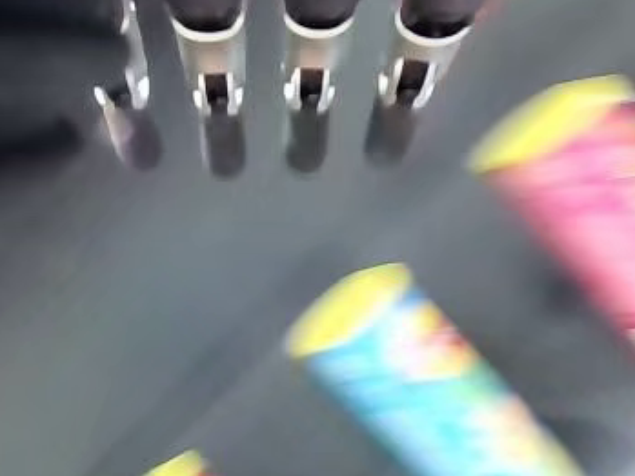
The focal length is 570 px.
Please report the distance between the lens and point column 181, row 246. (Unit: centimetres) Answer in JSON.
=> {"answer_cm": 49.3}
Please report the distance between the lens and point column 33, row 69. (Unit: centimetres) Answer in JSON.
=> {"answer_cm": 5.9}
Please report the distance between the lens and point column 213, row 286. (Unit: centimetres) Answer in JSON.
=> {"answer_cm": 50.2}
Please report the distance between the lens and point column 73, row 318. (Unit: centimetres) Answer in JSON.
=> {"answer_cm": 48.0}
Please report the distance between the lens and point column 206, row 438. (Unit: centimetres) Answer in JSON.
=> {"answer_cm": 50.6}
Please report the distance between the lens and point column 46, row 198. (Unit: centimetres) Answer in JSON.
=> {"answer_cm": 7.1}
